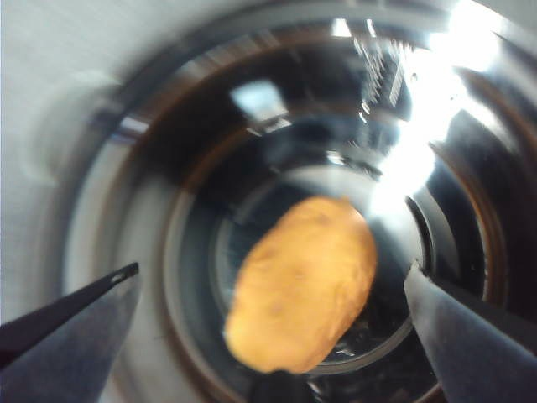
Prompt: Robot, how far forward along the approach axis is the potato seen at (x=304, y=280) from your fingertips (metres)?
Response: around 0.030 m

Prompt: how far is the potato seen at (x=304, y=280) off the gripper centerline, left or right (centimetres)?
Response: 1.4 cm to the right

